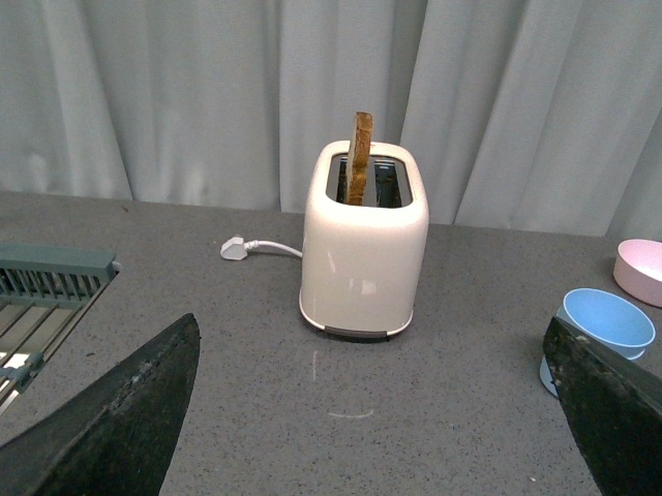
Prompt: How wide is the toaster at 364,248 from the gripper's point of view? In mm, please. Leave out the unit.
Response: 122

